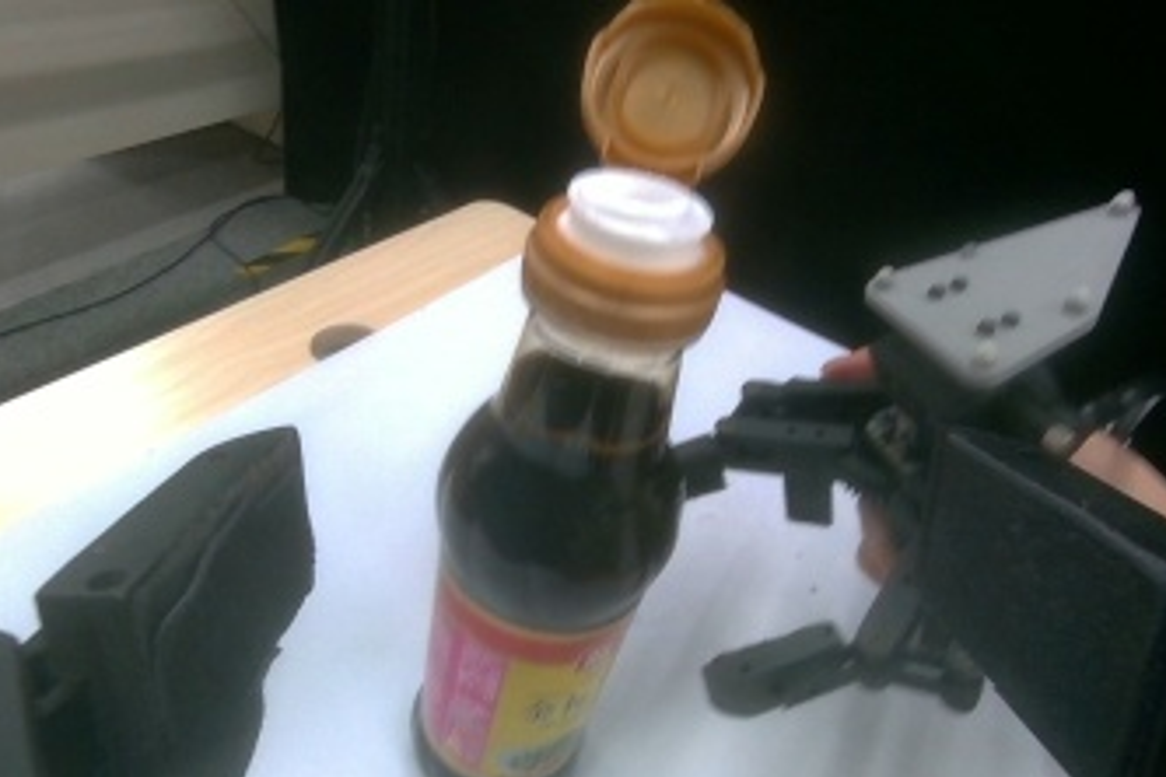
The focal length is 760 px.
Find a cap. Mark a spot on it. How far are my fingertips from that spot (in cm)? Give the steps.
Where the fingertips would meet: pixel (604, 470), depth: about 11.4 cm
Cap: pixel (677, 78), depth: about 16.9 cm
Forward = object depth - fingertip depth = 16.9 - 11.4 = 5.5 cm
Right of the fingertips: about 2.1 cm
Down from the fingertips: about -8.4 cm
Total distance = sqrt(forward^2 + right^2 + down^2) = sqrt(5.5^2 + 2.1^2 + (-8.4)^2) = 10.3 cm
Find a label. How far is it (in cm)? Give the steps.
Position in the image: (509, 691)
Opposite edges: (429, 671), (590, 708)
Apparent size = sqrt((590 - 429)^2 + (708 - 671)^2) = 165 px
Actual size: about 5.1 cm
Distance = focal length * actual size / apparent size = 760 * 5.1 / 165 = 23.5 cm
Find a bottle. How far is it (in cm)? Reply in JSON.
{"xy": [561, 481], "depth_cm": 17.5}
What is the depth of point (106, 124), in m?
1.458
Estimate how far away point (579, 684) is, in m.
0.222
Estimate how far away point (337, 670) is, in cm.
31.9
